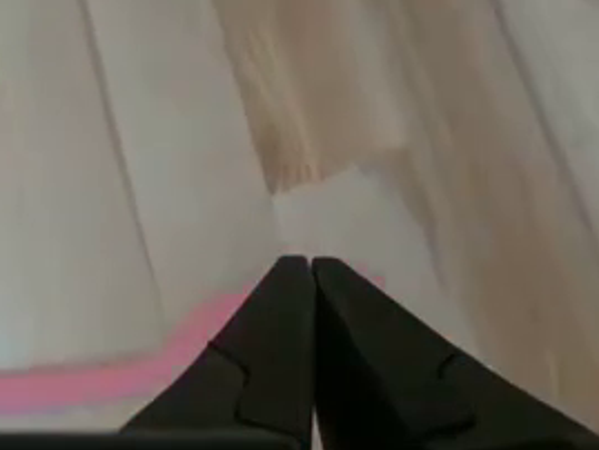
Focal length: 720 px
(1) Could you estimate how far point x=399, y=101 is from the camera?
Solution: 20.2 centimetres.
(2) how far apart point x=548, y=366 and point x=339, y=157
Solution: 7.6 centimetres.
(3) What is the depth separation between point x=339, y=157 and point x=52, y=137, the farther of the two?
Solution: 3.3 centimetres.
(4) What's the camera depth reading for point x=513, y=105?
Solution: 19.2 centimetres.
